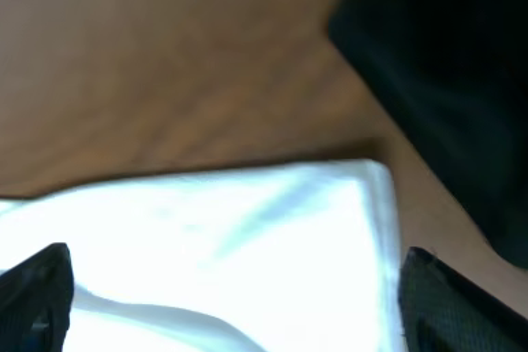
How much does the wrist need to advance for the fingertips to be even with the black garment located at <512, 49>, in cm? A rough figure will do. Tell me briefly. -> Close to 10 centimeters.
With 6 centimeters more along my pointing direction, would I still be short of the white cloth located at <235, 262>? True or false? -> true
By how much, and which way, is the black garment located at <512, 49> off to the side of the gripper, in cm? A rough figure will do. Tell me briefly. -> My estimate is 11 centimeters right.
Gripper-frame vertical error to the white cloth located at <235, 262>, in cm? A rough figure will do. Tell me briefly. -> You'd move 10 centimeters down.
